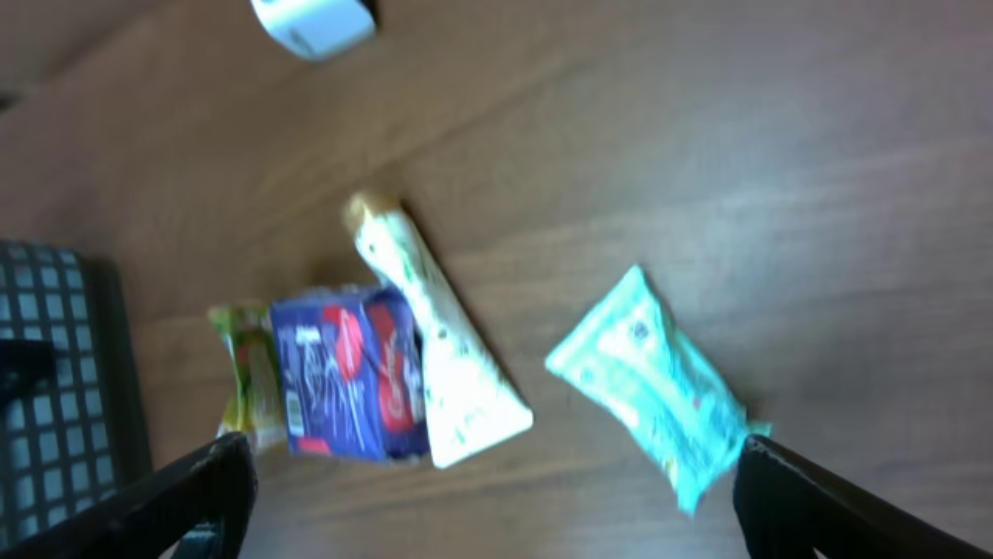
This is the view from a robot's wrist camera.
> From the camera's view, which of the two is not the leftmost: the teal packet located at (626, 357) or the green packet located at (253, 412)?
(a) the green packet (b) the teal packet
(b)
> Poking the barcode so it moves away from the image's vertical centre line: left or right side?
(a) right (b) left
(a)
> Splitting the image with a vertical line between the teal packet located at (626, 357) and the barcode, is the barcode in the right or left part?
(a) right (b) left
(b)
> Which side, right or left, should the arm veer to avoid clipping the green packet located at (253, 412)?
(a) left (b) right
(b)
